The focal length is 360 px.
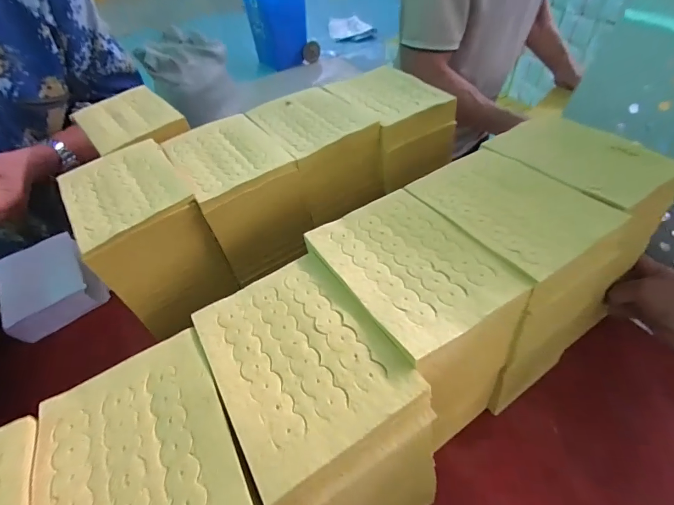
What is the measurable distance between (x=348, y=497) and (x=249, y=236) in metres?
0.283

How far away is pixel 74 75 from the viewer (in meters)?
0.629

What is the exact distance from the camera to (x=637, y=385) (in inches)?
17.13

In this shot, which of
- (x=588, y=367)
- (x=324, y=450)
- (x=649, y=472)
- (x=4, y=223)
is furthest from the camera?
(x=4, y=223)

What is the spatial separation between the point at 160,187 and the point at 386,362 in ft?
1.004

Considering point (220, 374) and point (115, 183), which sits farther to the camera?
point (115, 183)

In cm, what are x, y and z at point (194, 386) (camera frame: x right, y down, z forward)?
(-10.1, 9.5, 25.4)

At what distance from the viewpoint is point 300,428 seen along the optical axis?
0.731 feet

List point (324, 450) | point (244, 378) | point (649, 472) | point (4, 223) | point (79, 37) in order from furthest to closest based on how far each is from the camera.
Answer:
point (4, 223) → point (79, 37) → point (649, 472) → point (244, 378) → point (324, 450)

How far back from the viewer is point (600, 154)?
36.5 centimetres

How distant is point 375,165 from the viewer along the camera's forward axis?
18.53 inches

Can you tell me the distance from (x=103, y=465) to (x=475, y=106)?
2.735 ft

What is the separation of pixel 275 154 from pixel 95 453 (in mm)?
318

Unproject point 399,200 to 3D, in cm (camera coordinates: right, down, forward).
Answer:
(6.4, -5.3, 36.0)

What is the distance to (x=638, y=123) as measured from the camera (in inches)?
36.62

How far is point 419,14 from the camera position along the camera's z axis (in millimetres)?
769

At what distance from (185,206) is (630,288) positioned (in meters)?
0.500

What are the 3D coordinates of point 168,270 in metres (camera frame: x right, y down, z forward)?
(-0.190, 0.020, 0.402)

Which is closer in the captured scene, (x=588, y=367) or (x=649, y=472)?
(x=649, y=472)

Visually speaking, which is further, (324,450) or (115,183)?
(115,183)

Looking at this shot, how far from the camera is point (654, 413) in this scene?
41.9 cm

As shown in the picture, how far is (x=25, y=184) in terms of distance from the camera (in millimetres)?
534

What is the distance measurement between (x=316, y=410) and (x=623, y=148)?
39.8cm
